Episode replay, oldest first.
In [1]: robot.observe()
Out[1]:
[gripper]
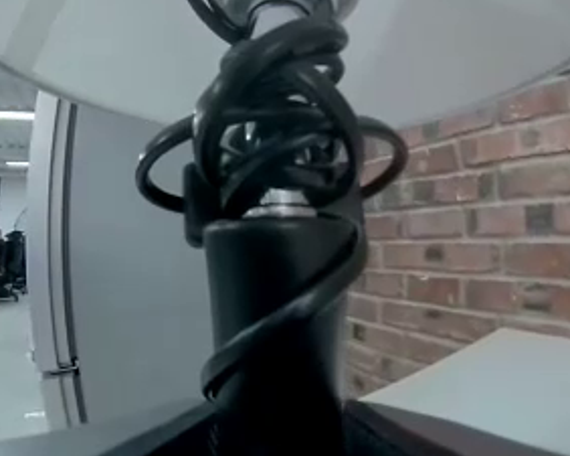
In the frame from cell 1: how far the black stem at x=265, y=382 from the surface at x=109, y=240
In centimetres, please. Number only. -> 44.8
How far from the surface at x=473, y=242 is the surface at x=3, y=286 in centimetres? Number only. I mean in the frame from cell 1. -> 594.8
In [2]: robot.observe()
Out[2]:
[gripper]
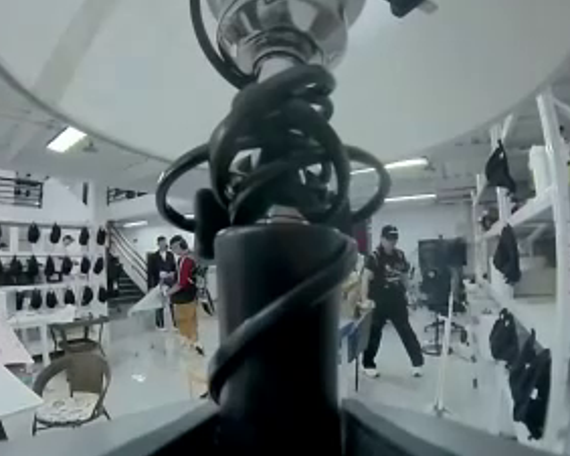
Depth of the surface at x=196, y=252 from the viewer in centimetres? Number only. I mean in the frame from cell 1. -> 51.7
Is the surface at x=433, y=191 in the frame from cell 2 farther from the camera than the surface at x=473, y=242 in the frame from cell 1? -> yes
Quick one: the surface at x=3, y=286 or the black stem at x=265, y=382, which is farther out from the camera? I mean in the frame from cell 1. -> surface at x=3, y=286
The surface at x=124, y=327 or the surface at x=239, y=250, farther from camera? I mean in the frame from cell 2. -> surface at x=124, y=327
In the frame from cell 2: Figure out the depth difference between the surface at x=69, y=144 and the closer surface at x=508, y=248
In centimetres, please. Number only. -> 158.9
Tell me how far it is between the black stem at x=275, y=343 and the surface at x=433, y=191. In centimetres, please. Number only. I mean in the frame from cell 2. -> 499.0
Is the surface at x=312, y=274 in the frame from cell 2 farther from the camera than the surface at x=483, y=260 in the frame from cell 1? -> no
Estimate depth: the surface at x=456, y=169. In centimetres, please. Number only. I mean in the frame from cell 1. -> 48.8
